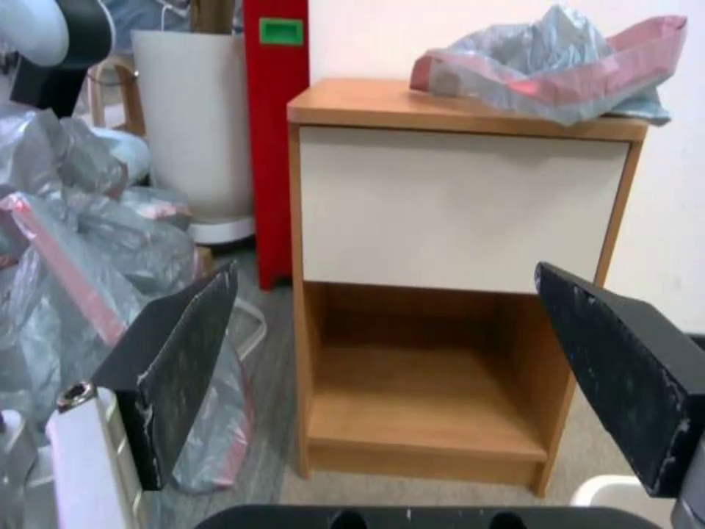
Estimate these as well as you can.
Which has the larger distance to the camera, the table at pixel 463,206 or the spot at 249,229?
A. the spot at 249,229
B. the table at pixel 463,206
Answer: A.
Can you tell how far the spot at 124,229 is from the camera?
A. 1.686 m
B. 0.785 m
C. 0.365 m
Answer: B.
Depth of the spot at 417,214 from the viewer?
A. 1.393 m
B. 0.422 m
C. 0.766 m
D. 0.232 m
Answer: B.
